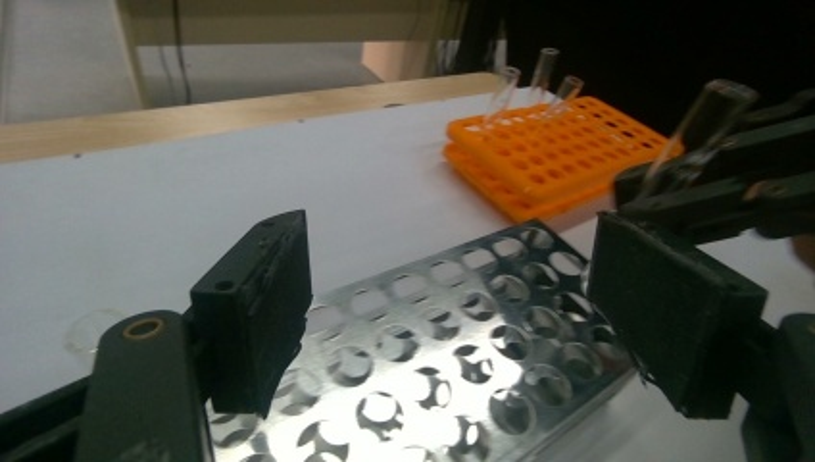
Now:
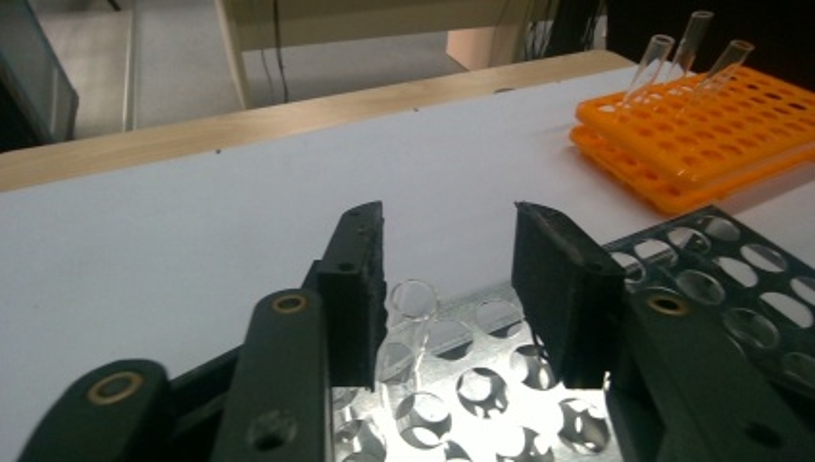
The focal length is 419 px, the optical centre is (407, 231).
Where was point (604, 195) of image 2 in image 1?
[469, 207]
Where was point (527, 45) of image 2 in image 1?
[438, 60]
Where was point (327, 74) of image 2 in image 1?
[237, 76]
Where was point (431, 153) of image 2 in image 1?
[311, 164]
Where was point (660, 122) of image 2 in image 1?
[517, 142]
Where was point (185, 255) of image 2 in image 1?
[23, 267]
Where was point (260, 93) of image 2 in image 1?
[159, 92]
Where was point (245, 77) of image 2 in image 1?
[141, 74]
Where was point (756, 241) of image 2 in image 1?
[564, 249]
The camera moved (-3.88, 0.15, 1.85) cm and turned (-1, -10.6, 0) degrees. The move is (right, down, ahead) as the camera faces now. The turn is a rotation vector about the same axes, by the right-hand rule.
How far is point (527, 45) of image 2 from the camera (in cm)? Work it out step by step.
In image 1: (438, 60)
Lens distortion: small
Corrected for the turn = (438, 60) rotated by (1, 10.6, 0) degrees = (518, 46)
Disparity in x = 518 − 527 = -9 px, too small to triangulate
Depth ≈ 171.7 cm
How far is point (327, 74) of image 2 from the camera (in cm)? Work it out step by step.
In image 1: (237, 76)
Lens distortion: small
Corrected for the turn = (237, 76) rotated by (1, 10.6, 0) degrees = (321, 76)
Disparity in x = 321 − 327 = -6 px, too small to triangulate
Depth ≈ 209.7 cm
